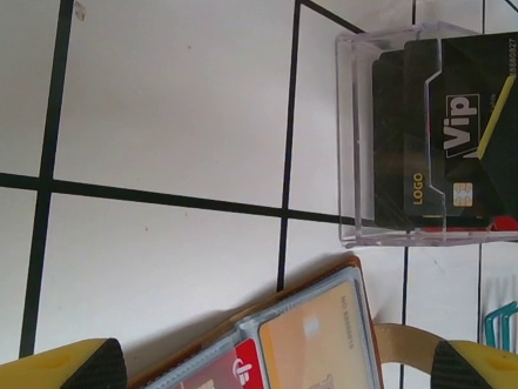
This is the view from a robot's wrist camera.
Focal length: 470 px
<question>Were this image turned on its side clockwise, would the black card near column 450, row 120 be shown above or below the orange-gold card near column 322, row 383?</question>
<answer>Below.</answer>
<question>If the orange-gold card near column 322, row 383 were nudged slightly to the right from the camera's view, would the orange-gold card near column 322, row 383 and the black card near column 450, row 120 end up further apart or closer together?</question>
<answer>Closer together.</answer>
